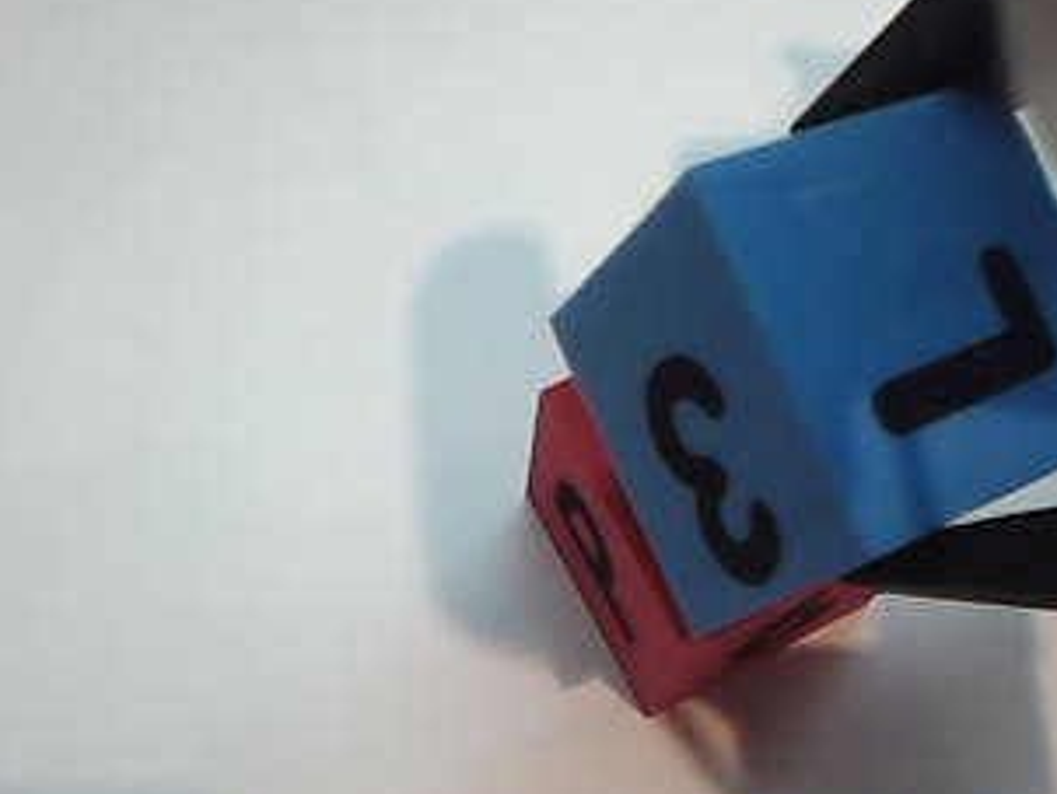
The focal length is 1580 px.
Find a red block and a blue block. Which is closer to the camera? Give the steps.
Red block: at (579, 501), depth ≈ 27.4 cm
Blue block: at (852, 330), depth ≈ 19.1 cm
Compare the depths: 19.1 < 27.4
Answer: blue block
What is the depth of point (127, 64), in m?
0.331
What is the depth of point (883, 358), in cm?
19.1
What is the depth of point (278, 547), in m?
0.300
